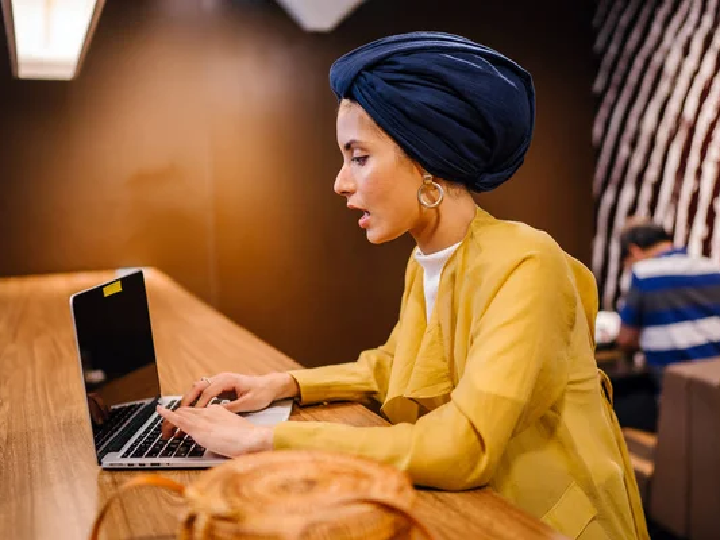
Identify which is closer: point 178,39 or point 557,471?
point 557,471

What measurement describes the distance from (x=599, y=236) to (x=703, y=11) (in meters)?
1.46

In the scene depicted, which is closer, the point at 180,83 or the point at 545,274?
the point at 545,274

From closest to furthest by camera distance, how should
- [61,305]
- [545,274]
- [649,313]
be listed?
[545,274] → [61,305] → [649,313]

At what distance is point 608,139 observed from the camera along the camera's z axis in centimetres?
485

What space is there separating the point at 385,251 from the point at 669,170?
1742 millimetres

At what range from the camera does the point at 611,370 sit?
3.87 metres

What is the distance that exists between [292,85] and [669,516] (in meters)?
2.75

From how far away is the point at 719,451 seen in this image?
2.60 meters

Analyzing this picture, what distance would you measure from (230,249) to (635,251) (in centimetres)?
204

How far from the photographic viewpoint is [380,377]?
1470 millimetres

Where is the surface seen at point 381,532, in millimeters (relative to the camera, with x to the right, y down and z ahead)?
(20, 243, 713)

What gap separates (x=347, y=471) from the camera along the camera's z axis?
0.78 metres

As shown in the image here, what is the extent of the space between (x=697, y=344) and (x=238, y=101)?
2545mm

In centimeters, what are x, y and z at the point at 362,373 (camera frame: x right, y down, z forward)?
(1, 19, 145)

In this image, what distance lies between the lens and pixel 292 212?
165 inches

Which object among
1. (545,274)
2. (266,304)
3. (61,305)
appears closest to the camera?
(545,274)

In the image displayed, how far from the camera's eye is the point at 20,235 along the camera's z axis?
368 centimetres

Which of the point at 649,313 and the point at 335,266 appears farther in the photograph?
the point at 335,266

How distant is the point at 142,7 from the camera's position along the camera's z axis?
149 inches

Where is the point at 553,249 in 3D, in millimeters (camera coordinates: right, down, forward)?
(274, -30, 1090)

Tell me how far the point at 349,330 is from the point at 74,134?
1782 mm

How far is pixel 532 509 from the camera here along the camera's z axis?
3.62 feet
